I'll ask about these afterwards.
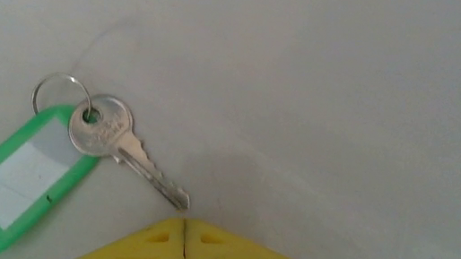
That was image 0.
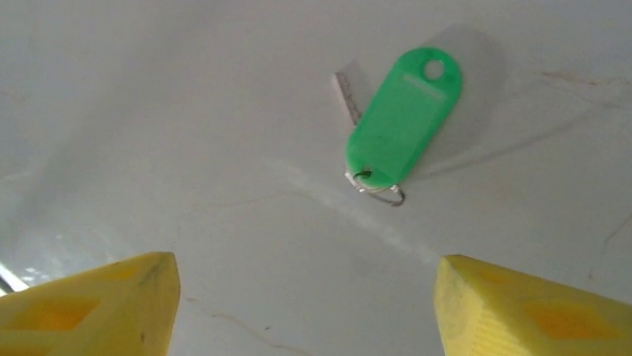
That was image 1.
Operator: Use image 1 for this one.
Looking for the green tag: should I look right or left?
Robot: right
